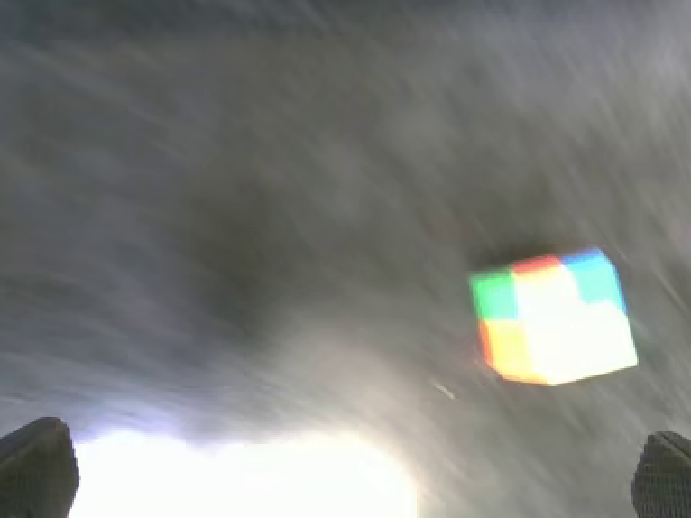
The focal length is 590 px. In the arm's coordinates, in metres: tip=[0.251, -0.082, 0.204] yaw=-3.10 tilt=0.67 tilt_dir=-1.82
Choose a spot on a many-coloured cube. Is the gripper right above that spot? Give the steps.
Many-coloured cube: pixel (554, 316)
Where the gripper would land: (270, 370)
Offset right in the picture ≈ 0.126 m
Offset up in the picture ≈ 0.028 m
Picture right, in the arm's axes = (cos(yaw), sin(yaw)) = (cos(-3.10), sin(-3.10)) = (-0.999, -0.042)
Picture up, in the arm's axes = (-sin(yaw), cos(yaw)) = (0.042, -0.999)
Move = offset right · picture right + offset up · picture up = 0.126 · (-0.999, -0.042) + 0.028 · (0.042, -0.999) = (-0.125, -0.033) m
Goal = tip + move = (0.251, -0.082) + (-0.125, -0.033) = (0.126, -0.115) m
Length of the move = √((-0.125)² + (-0.033)²) = 0.129 m
Lined up (within 0.02 m)? 0.129 ≥ 0.02, so no
